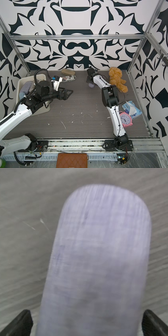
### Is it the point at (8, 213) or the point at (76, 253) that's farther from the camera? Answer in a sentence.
The point at (8, 213) is the farther one.

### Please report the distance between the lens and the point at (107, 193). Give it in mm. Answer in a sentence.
Its depth is about 91 mm.

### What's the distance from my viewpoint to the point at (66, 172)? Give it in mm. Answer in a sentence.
I'd estimate 120 mm.

